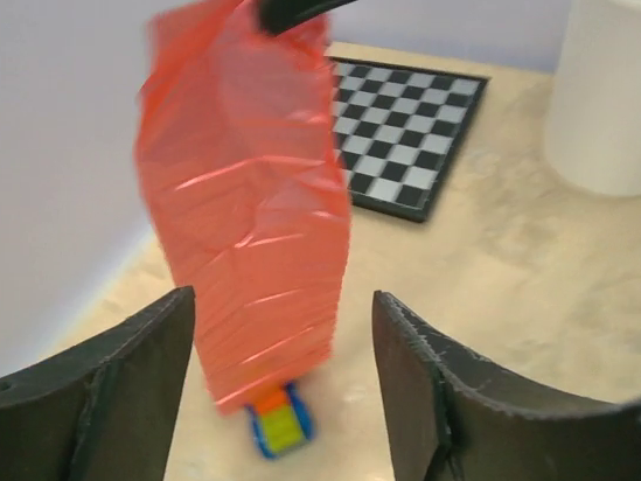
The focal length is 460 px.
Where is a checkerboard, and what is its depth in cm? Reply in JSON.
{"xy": [405, 118], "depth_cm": 69.9}
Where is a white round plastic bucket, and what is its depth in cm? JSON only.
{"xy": [610, 119], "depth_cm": 49.5}
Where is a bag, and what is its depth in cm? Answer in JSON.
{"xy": [242, 178], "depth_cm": 23.0}
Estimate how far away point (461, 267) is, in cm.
54.2
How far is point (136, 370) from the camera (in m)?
0.100
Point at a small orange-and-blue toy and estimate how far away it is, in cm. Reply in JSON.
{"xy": [280, 417], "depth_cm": 42.6}
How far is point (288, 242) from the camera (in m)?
0.268
